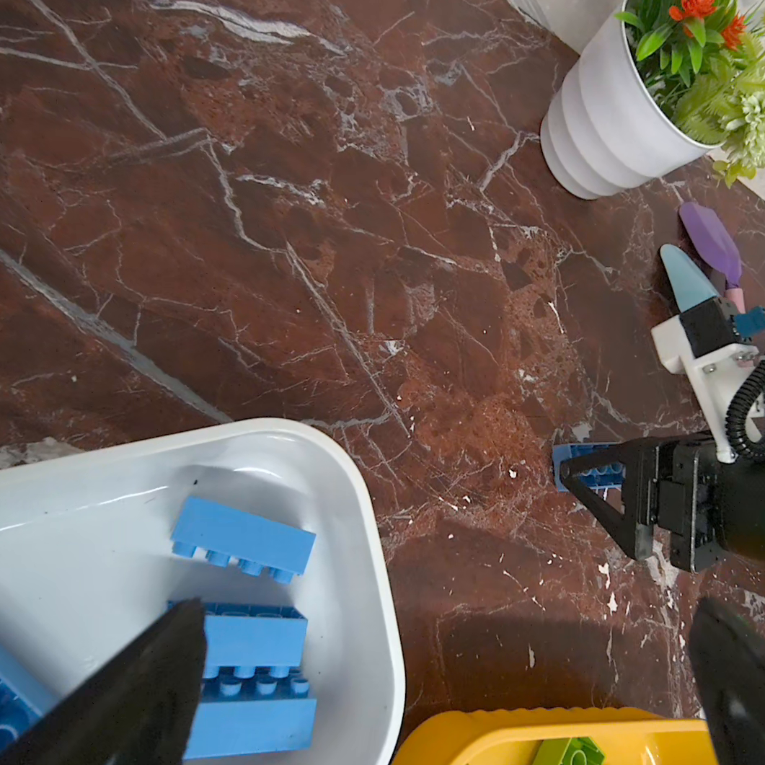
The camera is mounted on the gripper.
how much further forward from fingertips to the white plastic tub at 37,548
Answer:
100 mm.
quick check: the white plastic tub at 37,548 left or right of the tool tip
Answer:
Left.
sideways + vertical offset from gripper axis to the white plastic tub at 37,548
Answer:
Left 183 mm / down 84 mm.
